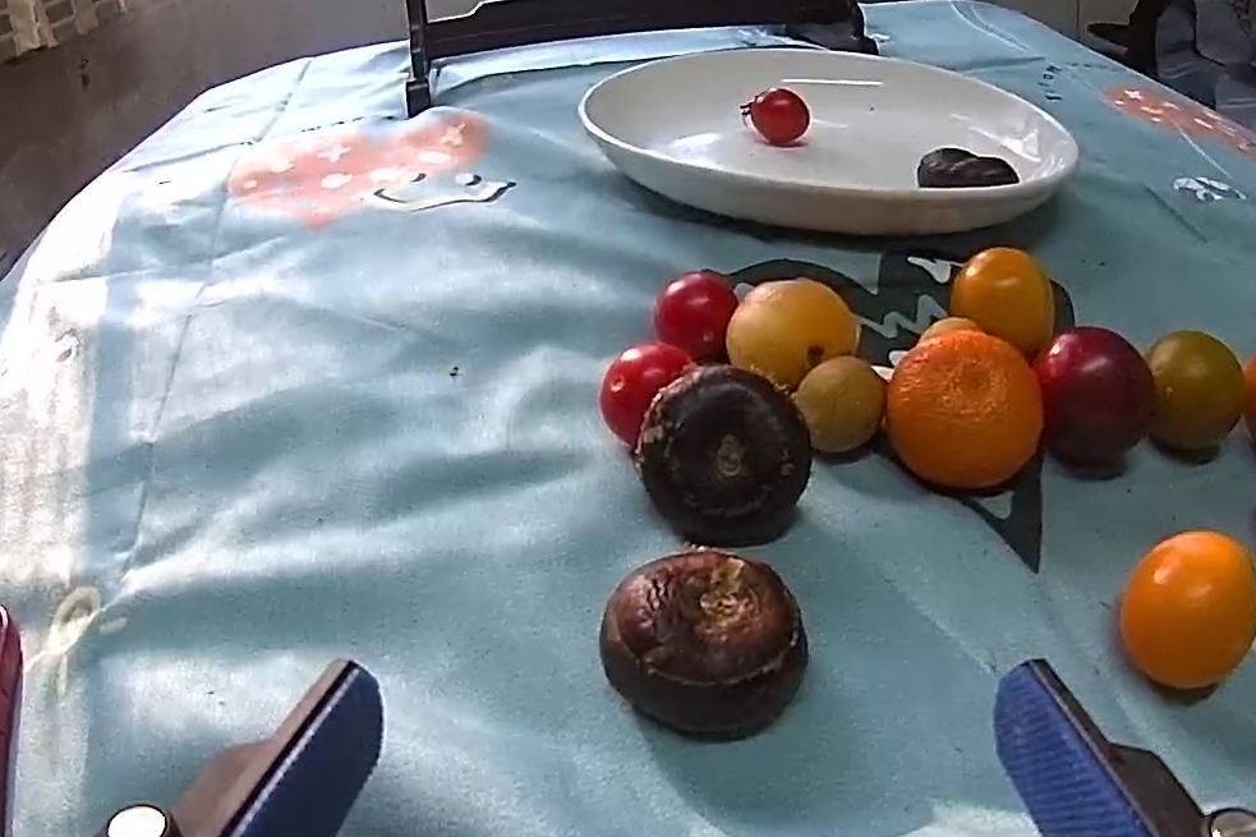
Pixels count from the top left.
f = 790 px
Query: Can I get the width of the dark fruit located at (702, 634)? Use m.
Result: ~0.042 m
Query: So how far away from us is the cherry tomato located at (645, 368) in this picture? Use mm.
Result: ~214 mm
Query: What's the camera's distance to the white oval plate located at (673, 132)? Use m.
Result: ~0.411 m
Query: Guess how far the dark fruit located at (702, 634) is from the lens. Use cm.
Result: ~15.3 cm
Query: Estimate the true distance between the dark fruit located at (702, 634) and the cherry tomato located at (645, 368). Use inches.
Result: ~3.4 in
